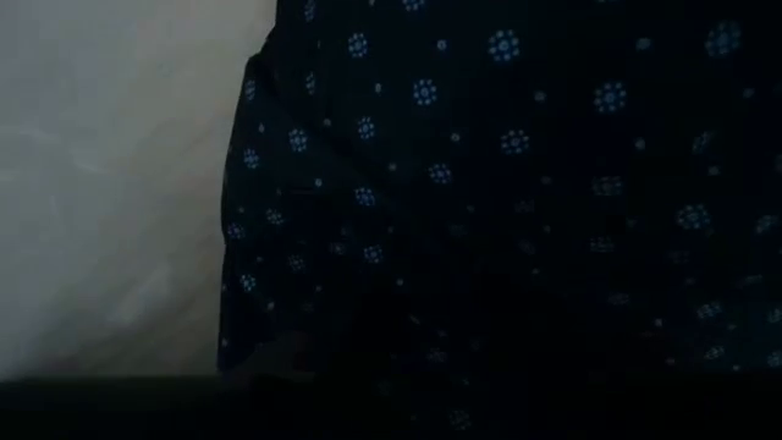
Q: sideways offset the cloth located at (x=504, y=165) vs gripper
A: Should be 0.7 inches to the right.
